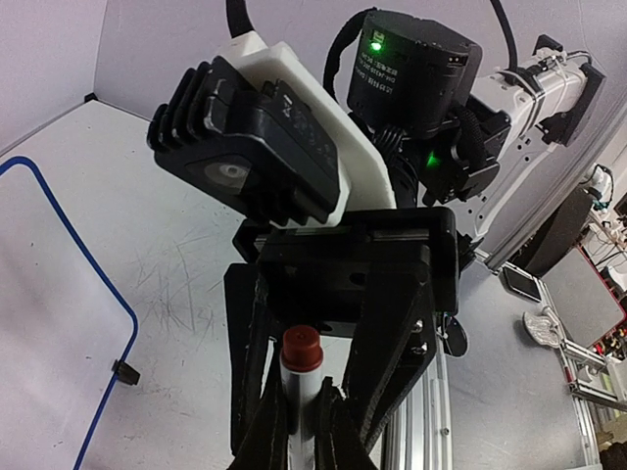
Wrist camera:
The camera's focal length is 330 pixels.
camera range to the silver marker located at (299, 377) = 3.0 inches
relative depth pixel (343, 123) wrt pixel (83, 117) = -17.8 inches
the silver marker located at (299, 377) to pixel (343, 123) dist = 2.9 inches
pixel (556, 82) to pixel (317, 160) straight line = 12.5 inches
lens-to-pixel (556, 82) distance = 9.6 inches
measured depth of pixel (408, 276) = 4.2 inches
